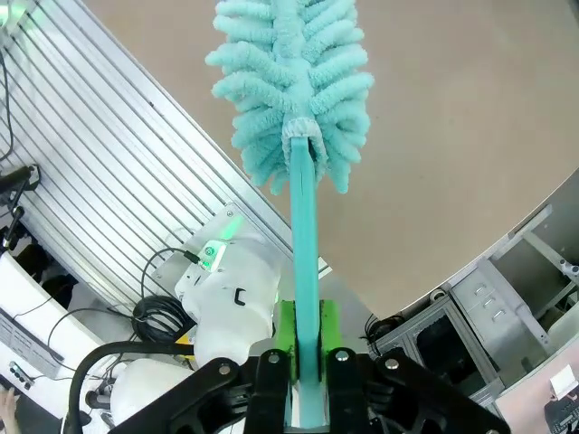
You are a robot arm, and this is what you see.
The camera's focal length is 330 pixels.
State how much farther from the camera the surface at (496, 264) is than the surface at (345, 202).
1091 mm
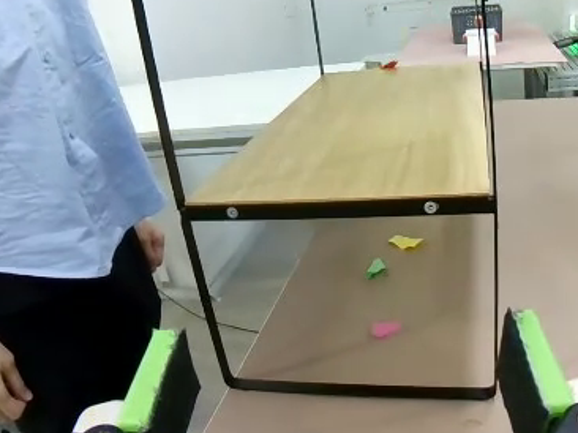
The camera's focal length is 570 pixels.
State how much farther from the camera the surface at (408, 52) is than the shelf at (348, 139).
1678 mm
